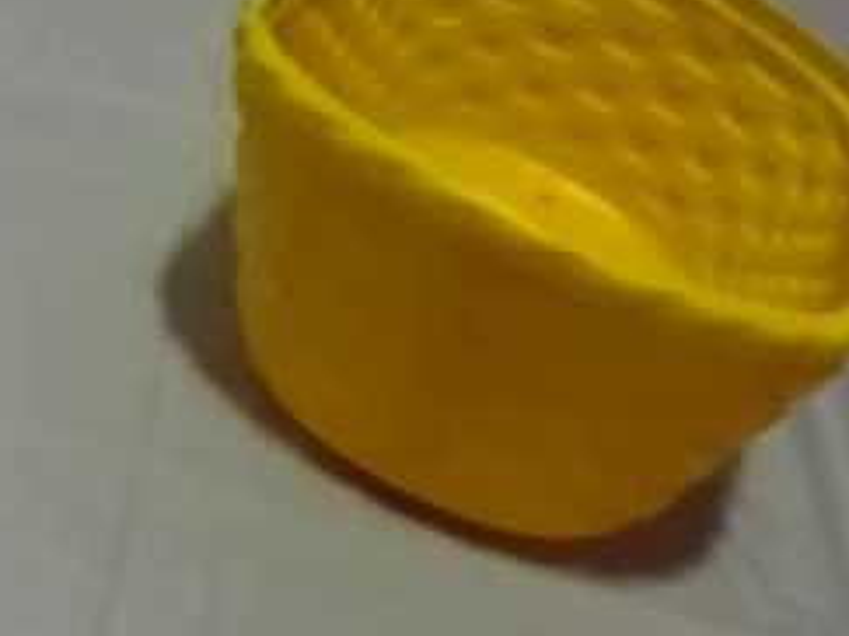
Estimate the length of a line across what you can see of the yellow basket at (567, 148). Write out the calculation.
Actual span ≈ 16.4 cm
Opposite edges: (242, 19), (803, 393)
Span in the image = √((803 - 242)² + (393 - 19)²) = 674 px
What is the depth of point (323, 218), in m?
0.32
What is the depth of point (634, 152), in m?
0.48
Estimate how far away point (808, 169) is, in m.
0.44
